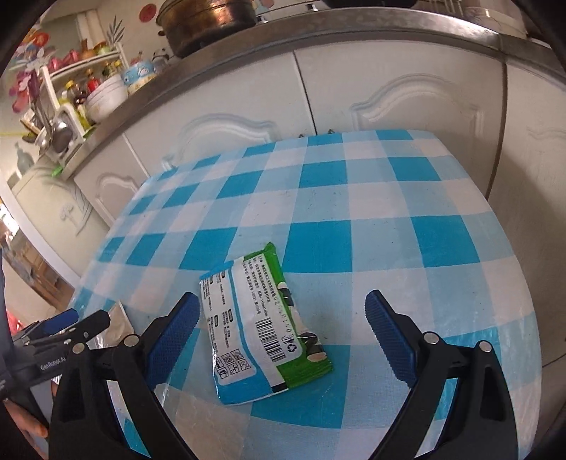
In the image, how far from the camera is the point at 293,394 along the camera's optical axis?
0.108m

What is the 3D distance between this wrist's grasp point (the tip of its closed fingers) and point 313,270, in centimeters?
4.4

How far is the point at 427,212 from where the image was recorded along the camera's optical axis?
0.173 metres

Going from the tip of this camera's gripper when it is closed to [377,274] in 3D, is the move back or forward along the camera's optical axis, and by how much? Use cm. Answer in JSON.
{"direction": "forward", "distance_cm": 2.1}

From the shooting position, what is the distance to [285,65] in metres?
0.268

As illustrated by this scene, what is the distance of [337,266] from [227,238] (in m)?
0.115

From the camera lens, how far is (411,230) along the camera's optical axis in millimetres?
166

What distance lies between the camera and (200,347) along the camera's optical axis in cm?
14.3

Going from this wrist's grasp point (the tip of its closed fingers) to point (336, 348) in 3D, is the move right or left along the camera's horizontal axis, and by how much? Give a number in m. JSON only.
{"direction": "right", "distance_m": 0.032}

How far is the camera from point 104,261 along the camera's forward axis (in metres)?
0.266

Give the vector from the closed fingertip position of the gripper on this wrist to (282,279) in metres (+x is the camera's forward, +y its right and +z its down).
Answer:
(0.028, -0.003, -0.004)

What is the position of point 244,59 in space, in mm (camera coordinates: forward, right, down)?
(258, -64, -278)

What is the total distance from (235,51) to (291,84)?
0.352 ft

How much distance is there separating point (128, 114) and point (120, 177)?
0.745ft

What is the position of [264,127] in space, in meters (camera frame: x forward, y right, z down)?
(0.358, -0.036, -0.192)

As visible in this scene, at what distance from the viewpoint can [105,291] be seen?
0.710 ft

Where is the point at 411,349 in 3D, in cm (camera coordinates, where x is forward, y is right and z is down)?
(6.1, 4.6, 4.2)

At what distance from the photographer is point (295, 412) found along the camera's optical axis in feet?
0.324

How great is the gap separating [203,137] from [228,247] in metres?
0.286

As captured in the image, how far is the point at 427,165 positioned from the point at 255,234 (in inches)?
8.79

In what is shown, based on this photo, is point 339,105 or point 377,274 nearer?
point 377,274

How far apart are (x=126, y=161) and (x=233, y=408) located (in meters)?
0.578

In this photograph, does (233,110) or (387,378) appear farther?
(233,110)

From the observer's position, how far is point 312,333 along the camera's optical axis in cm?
12.4

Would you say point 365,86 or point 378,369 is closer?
point 378,369

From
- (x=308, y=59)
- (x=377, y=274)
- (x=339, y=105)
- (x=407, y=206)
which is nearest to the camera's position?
(x=377, y=274)

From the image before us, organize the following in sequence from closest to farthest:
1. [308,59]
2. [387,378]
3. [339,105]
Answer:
[387,378] < [308,59] < [339,105]
